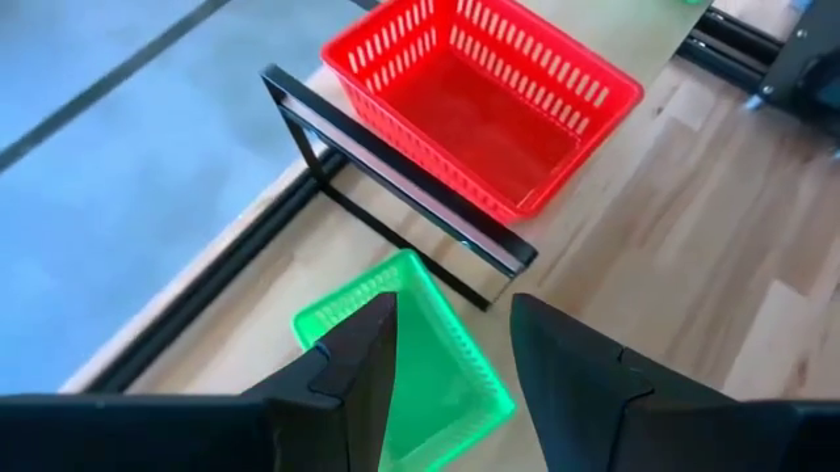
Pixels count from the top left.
the green basket located at x=420, y=361 lateral side relative to the gripper - Left.
vertical error from the gripper's centerline to the green basket located at x=420, y=361, wrist view - Down: 173 mm.
the green basket located at x=420, y=361 depth (from camera) - 375 mm.
